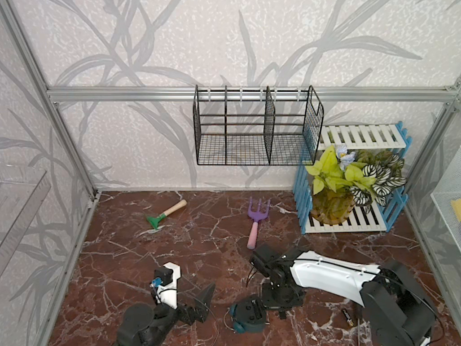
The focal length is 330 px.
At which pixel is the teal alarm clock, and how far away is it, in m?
(248, 316), 0.869 m
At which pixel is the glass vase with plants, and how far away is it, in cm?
(342, 178), 93.9 cm
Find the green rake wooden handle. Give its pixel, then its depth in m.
(156, 220), 1.143 m
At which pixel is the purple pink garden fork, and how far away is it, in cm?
(256, 215), 115.5 cm
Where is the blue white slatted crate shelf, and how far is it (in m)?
(381, 218), 1.124 m
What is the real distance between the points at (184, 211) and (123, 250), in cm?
24.9
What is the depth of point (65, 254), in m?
1.110
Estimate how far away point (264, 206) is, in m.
1.180
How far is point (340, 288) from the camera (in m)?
0.586
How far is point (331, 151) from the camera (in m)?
0.920
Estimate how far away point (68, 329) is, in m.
0.900
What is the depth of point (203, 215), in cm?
115.8
